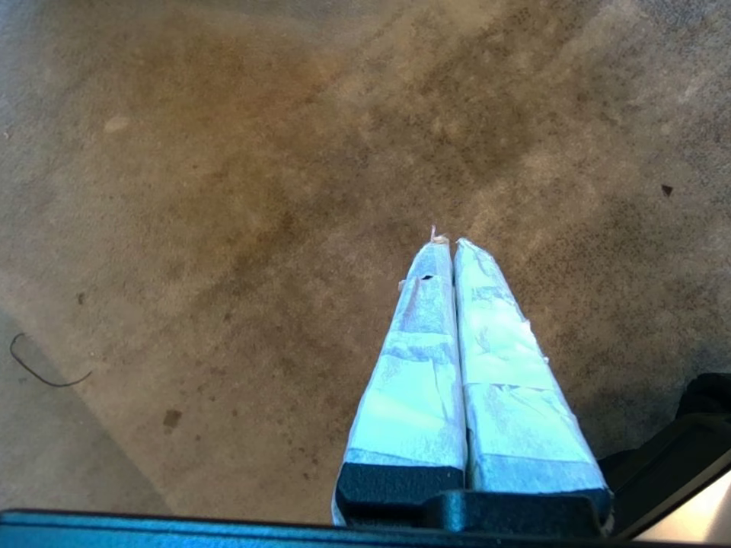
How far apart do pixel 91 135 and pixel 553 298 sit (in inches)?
22.05

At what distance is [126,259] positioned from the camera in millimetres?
588

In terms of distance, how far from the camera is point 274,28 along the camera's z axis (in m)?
0.563

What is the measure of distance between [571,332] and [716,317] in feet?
0.548

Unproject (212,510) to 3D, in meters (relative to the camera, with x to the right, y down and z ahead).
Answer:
(-0.178, 0.278, 0.586)

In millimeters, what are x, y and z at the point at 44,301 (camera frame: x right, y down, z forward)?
(-371, 33, 599)

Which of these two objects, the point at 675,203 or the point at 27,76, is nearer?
the point at 675,203

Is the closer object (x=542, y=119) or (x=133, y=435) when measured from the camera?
(x=542, y=119)

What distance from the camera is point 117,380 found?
0.593 m

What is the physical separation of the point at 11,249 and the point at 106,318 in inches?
5.37

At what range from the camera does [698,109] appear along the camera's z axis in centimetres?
52.0

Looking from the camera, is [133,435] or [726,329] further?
[133,435]

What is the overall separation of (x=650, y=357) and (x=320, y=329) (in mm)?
379

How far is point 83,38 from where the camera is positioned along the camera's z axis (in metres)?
0.585

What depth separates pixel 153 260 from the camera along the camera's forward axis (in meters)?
0.584

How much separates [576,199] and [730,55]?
0.233 metres

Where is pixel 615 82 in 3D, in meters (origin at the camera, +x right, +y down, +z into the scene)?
(0.280, -0.214, 0.528)

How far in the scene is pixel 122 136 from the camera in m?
0.584

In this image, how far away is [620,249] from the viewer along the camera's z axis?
533 millimetres

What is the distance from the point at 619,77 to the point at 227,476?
2.098ft

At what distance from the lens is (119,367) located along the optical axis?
1.942ft
